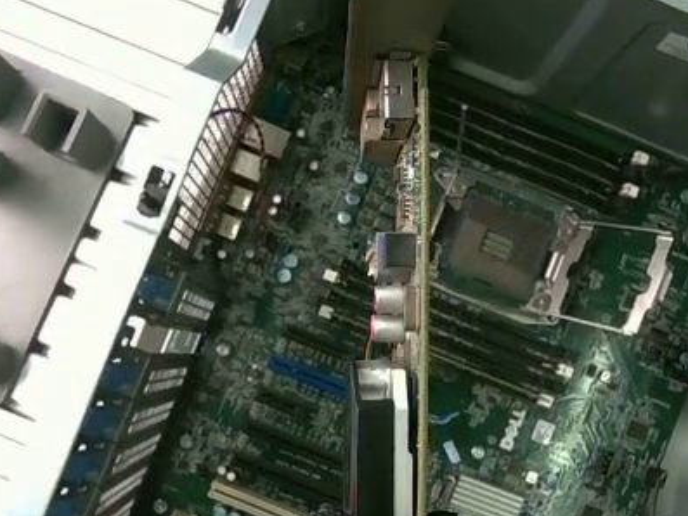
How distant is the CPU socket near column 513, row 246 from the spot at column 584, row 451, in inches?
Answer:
About 5.2 inches.
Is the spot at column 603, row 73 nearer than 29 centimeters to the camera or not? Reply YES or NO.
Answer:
NO
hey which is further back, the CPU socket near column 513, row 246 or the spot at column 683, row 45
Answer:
The CPU socket near column 513, row 246 is farther.
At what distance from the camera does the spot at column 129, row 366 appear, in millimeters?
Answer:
297 millimeters, roughly.
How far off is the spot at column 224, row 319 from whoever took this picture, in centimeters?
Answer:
It's 41.1 centimeters away.
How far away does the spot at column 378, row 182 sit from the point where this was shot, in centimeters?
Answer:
About 42.2 centimeters.
